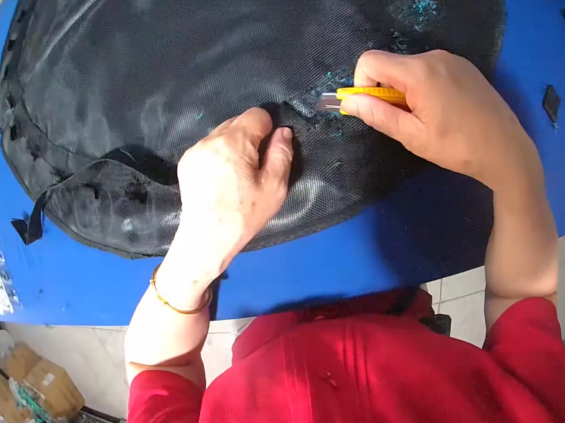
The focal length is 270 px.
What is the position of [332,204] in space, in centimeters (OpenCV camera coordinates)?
(4.8, -0.7, 25.2)

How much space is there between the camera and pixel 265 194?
19.3cm

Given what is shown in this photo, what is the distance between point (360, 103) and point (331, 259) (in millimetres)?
156

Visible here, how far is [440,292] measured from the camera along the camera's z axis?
974 mm

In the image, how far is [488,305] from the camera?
0.243 meters

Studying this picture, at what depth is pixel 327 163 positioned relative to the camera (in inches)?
9.50

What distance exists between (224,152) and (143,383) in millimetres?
261

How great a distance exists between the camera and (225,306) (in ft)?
0.961

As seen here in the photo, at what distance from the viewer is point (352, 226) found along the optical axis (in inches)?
10.08

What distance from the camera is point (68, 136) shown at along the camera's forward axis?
0.877ft

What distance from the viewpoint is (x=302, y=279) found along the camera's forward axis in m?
0.276

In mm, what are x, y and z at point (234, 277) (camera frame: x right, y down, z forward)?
(-53, 72, 283)

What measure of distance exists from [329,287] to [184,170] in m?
0.190

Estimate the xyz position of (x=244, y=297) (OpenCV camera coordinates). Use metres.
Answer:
(-0.043, 0.097, 0.288)

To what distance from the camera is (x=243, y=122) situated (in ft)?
0.631
